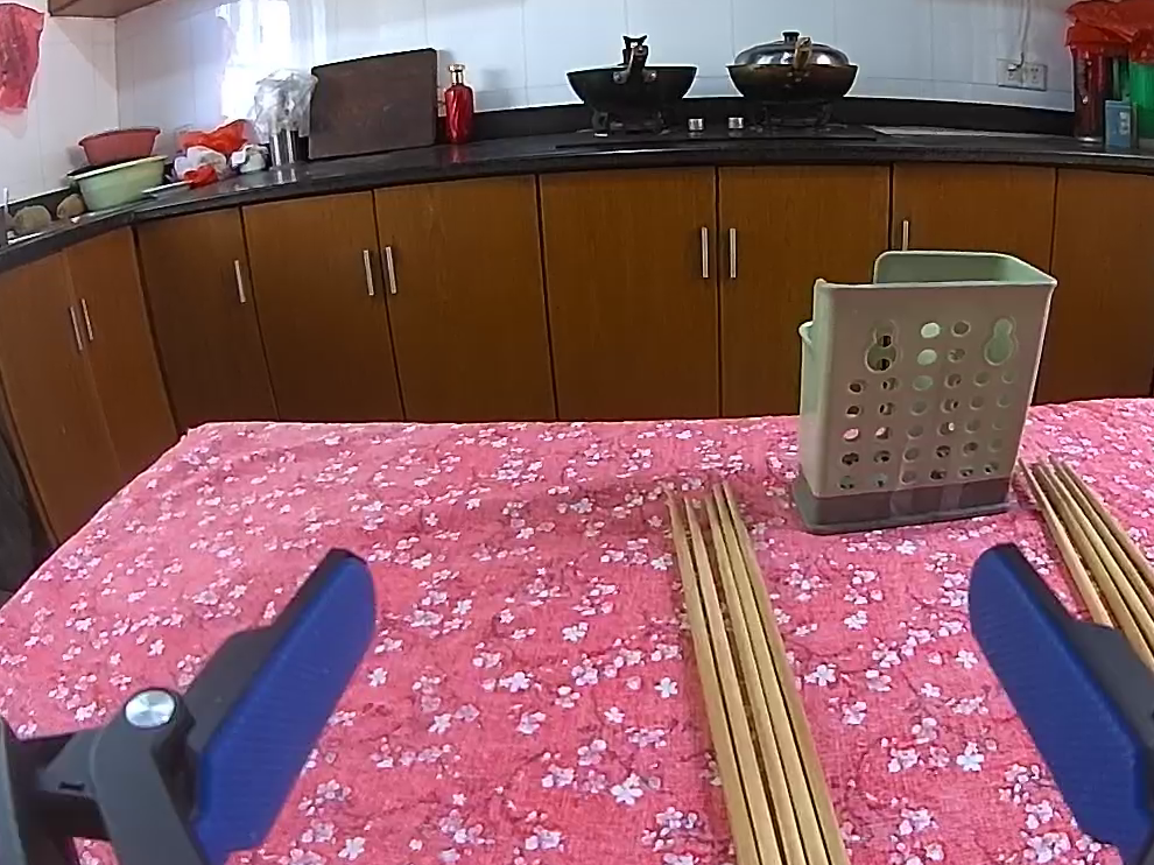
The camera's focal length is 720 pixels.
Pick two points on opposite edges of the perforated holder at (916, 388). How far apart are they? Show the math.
Real size ~ 15.6 cm
Edges: (921, 521), (929, 252)
Size in pixels = sqrt((929 - 921)**2 + (521 - 252)**2) = 269 px
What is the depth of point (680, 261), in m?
1.54
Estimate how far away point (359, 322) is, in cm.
158.1
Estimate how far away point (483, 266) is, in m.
1.54
